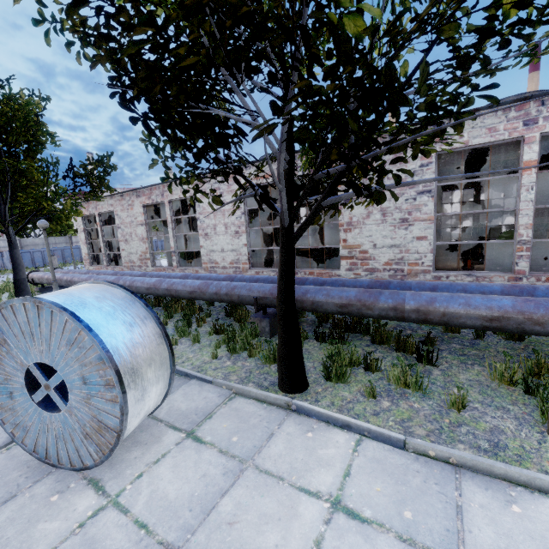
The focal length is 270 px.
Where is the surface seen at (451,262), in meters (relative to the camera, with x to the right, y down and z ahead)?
(9.81, -0.64, 15.20)

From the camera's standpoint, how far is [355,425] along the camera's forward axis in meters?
3.44

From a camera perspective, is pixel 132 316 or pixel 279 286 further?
pixel 279 286

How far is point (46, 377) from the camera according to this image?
3.08 metres

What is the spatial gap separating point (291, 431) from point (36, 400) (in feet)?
9.99

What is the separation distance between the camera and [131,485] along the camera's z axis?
2.95m

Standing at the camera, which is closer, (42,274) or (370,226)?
(370,226)

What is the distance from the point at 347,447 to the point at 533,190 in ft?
23.1

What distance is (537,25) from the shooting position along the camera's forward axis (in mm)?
2889

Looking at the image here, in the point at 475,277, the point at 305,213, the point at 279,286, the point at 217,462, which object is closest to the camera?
the point at 217,462

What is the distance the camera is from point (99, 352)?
274 centimetres

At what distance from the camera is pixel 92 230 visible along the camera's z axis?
17859mm

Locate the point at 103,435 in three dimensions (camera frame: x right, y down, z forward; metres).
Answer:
(-1.86, 1.74, 2.98)

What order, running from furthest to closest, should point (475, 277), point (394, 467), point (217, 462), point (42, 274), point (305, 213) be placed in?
point (305, 213) → point (42, 274) → point (475, 277) → point (217, 462) → point (394, 467)

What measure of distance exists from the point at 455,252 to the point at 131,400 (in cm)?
1977

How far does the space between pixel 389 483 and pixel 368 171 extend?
4.52m

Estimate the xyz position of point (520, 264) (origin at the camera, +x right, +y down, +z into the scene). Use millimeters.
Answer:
(5879, -236, 6566)

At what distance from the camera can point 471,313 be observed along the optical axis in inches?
174

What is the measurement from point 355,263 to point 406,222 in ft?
6.06

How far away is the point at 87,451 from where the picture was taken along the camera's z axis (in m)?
3.07

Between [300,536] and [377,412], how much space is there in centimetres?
194

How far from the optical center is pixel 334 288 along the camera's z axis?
5.79m

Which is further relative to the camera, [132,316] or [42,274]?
[42,274]
